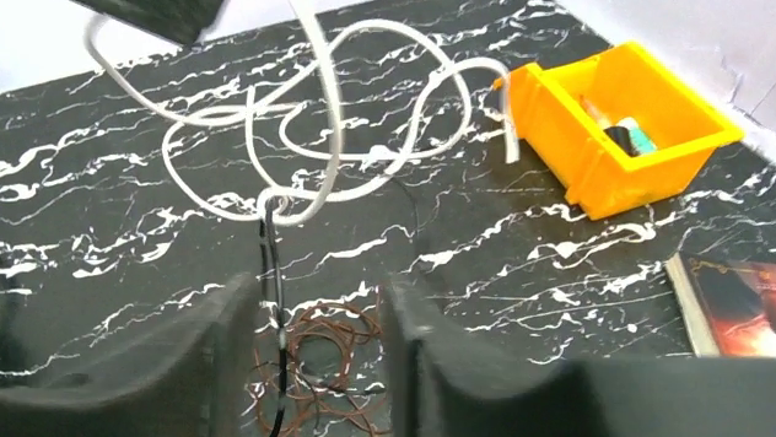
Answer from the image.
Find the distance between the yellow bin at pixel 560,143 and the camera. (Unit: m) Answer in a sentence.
Along the camera's viewing axis, the yellow bin at pixel 560,143 is 0.469 meters out.
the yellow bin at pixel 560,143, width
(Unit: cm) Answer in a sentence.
The physical width of the yellow bin at pixel 560,143 comes out to 13.8 centimeters.
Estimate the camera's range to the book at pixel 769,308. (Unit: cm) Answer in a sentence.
Along the camera's viewing axis, the book at pixel 769,308 is 40.1 centimeters out.
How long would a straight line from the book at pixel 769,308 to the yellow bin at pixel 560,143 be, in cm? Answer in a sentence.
Between the book at pixel 769,308 and the yellow bin at pixel 560,143, the distance is 20.2 centimeters.
